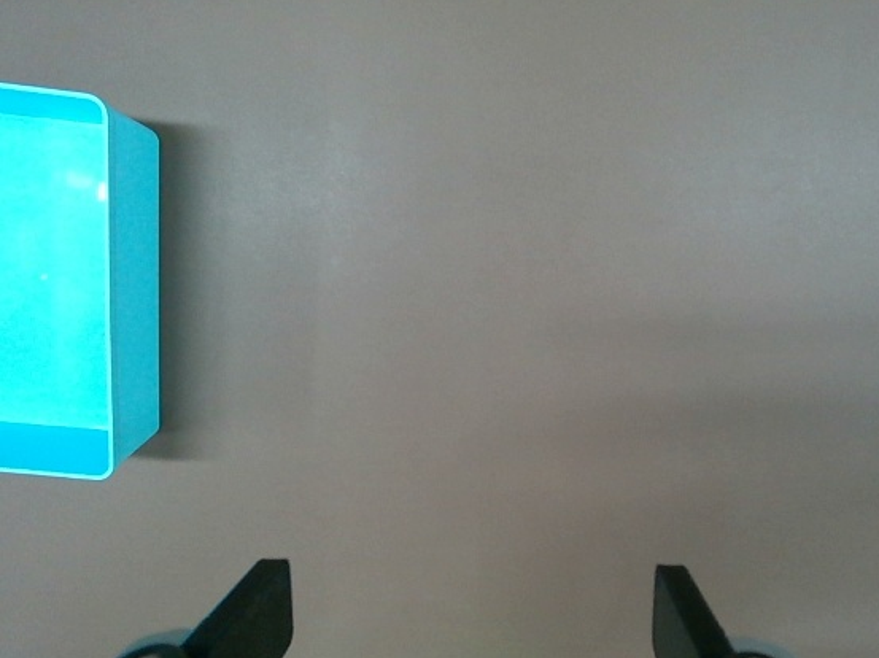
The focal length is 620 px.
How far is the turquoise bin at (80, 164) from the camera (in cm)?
52.3
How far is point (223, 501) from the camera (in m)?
0.653
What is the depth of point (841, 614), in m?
0.722
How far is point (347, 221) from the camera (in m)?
0.606
